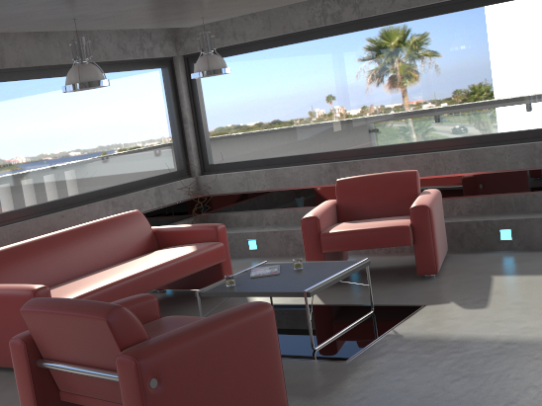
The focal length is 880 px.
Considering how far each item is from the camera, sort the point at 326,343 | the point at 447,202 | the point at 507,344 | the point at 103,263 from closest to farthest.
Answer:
the point at 507,344 → the point at 326,343 → the point at 103,263 → the point at 447,202

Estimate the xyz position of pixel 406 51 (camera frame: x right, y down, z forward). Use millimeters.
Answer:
(1413, -1583, 9428)

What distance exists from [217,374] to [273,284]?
6.72 ft

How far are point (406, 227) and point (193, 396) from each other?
3816 mm

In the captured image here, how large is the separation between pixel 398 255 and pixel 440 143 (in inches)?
49.6

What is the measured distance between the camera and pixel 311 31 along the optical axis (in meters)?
9.86

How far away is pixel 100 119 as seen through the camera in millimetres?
9639

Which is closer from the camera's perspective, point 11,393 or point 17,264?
point 11,393

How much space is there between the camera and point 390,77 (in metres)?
9.57

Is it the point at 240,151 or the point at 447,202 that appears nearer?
the point at 447,202

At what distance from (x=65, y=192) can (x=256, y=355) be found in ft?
16.1

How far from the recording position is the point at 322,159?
10080 mm

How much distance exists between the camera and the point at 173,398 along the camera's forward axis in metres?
4.30

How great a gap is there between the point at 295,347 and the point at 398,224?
1995 millimetres

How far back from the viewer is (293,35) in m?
9.98

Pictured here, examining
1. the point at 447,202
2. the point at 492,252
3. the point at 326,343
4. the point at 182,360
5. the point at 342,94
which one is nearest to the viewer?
the point at 182,360

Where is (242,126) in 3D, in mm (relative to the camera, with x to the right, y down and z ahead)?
(-344, -916, 10611)

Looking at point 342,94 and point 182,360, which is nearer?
point 182,360

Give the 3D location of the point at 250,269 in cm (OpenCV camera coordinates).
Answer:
(-17, 55, 722)

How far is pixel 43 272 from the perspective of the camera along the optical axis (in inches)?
291

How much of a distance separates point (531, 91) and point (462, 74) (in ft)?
2.31

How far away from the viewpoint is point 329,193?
996 cm

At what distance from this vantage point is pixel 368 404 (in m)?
4.99
